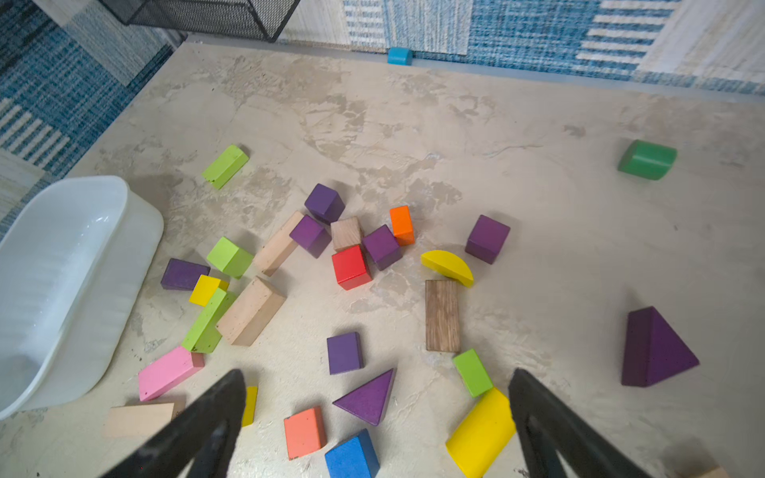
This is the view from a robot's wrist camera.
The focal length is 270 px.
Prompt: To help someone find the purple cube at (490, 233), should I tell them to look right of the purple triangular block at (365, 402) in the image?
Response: Yes.

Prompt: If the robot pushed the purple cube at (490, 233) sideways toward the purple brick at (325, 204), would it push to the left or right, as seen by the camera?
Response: Left.

